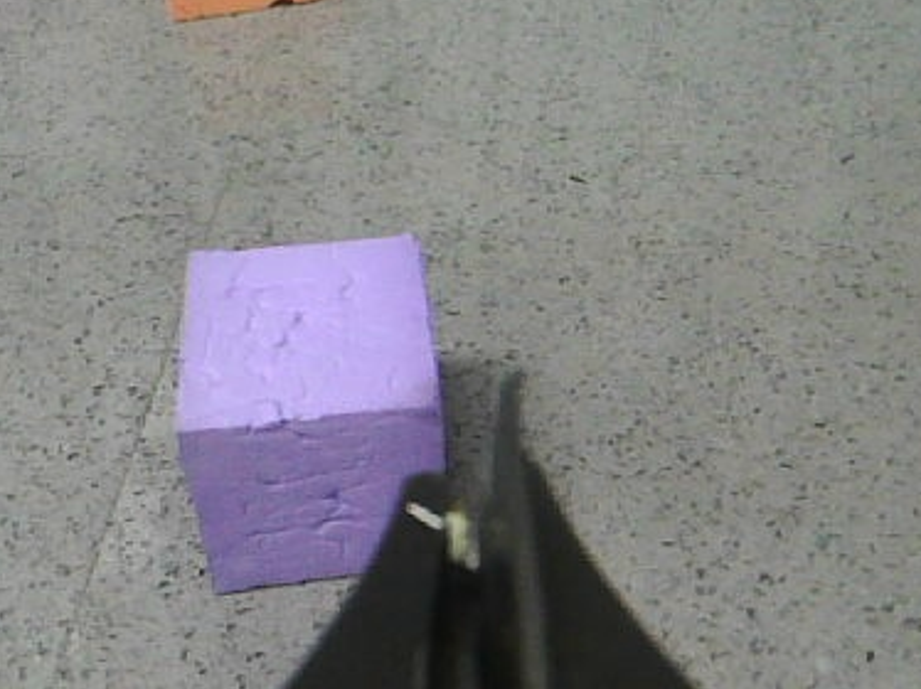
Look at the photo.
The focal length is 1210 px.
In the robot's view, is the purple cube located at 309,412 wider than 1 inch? Yes.
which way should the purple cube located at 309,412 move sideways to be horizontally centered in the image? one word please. Right.
